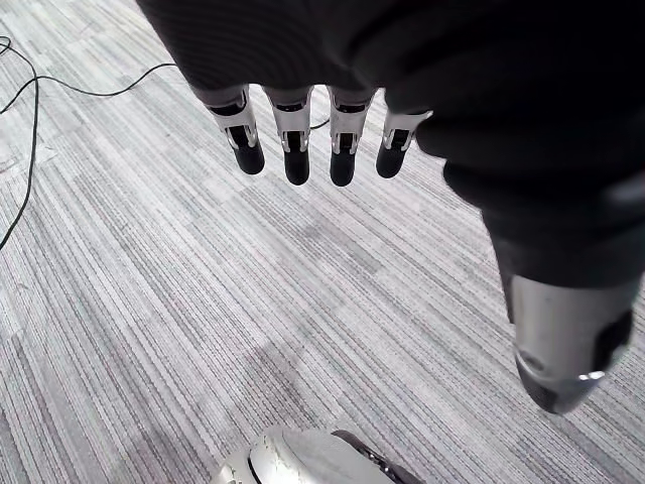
How far is the surface at (211,167) beyond the surface at (590,351) as seen from the camera in cm?
66 centimeters.
How far is the surface at (44,364) beyond the surface at (616,336) as seen from the camera in cm?
40 centimeters.
How far is the surface at (141,199) beyond the surface at (421,73) as seen from the camera in cm?
63 centimeters.
How far is the surface at (211,167) to the surface at (616,336) in cm?
79 centimeters.
